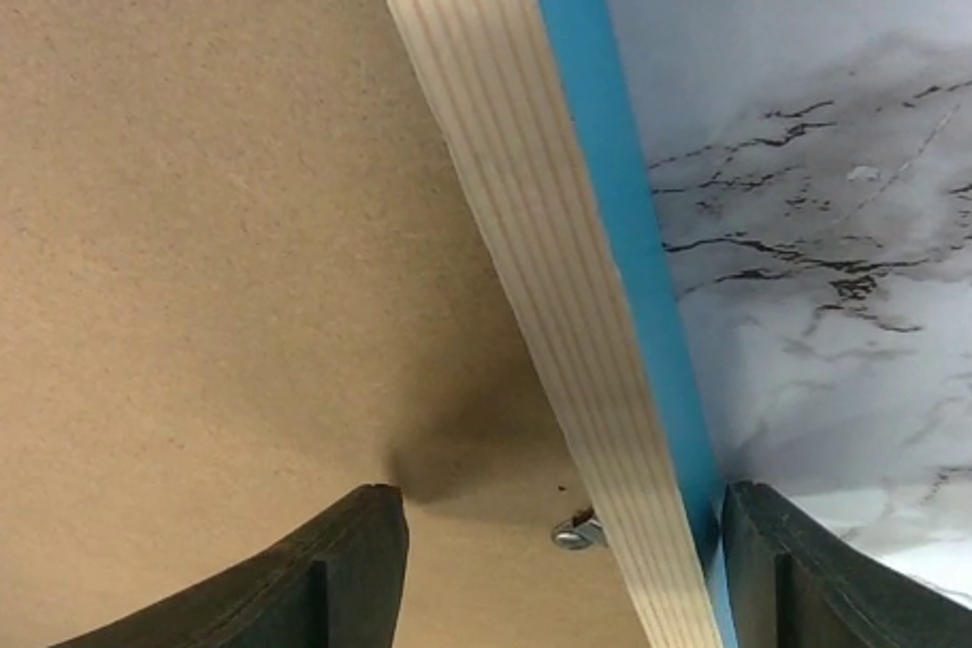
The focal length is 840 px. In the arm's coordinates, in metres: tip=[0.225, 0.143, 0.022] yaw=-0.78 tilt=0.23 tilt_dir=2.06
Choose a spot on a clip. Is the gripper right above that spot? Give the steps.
Clip: at (576, 536)
Where the gripper would land: (570, 481)
Error right in the image ≈ 0.001 m
Error up in the image ≈ -0.015 m
Image right, in the arm's axes = (cos(yaw), sin(yaw)) = (cos(-0.78), sin(-0.78)) = (0.711, -0.703)
Image up, in the arm's axes = (-sin(yaw), cos(yaw)) = (0.703, 0.711)
Move = error right × image right + error up × image up = 0.001 × (0.711, -0.703) + (-0.015) × (0.703, 0.711) = (-0.010, -0.011) m
Target = tip + move = (0.225, 0.143) + (-0.010, -0.011) = (0.215, 0.132) m
Length of the move = √((-0.010)² + (-0.011)²) = 0.015 m
Lined up (within 0.02 m)? 0.015 < 0.02, so yes
